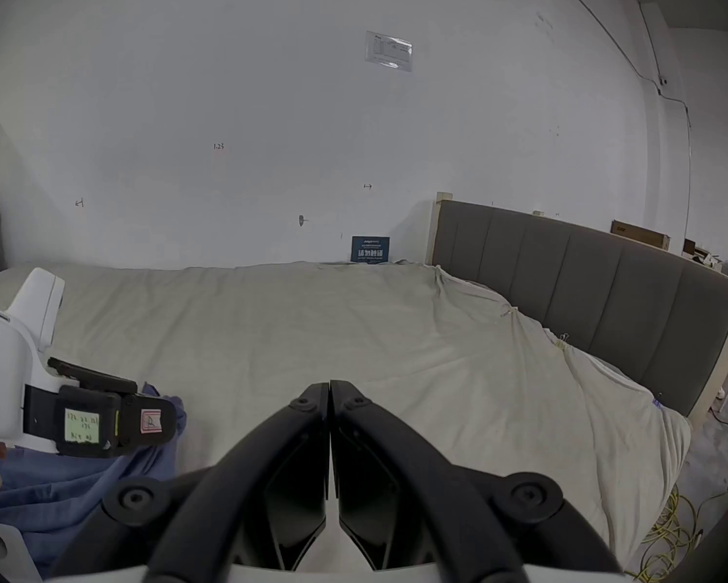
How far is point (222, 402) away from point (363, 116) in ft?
3.617

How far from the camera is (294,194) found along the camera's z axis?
1.012 m

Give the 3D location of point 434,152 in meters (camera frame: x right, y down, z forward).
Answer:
(0.339, -0.629, 1.148)

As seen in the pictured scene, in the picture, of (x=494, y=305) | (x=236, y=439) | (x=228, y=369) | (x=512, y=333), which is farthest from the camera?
(x=494, y=305)

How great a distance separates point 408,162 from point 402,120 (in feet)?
0.615

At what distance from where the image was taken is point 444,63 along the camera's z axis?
99.3cm

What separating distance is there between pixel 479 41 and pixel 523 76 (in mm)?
379

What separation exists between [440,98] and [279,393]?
1337 mm

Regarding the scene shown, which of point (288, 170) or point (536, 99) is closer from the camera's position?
point (288, 170)

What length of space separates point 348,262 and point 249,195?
47.8cm

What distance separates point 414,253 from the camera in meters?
1.306

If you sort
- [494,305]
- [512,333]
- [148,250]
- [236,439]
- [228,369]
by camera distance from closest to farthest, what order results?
[236,439] → [228,369] → [512,333] → [494,305] → [148,250]

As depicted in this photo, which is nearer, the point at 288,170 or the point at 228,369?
the point at 228,369

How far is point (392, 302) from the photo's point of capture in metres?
0.778

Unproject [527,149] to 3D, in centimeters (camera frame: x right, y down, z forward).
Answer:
(100.5, -81.0, 133.7)

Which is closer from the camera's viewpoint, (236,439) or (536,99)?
(236,439)

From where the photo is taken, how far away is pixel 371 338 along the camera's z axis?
1.945ft

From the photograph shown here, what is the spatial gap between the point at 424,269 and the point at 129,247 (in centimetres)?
121.6

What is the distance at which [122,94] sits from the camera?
1.936 ft

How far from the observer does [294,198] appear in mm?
1020

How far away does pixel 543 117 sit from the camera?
1302 mm

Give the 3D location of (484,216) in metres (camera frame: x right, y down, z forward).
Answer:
(0.431, -0.254, 0.897)

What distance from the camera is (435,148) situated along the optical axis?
1.143 m
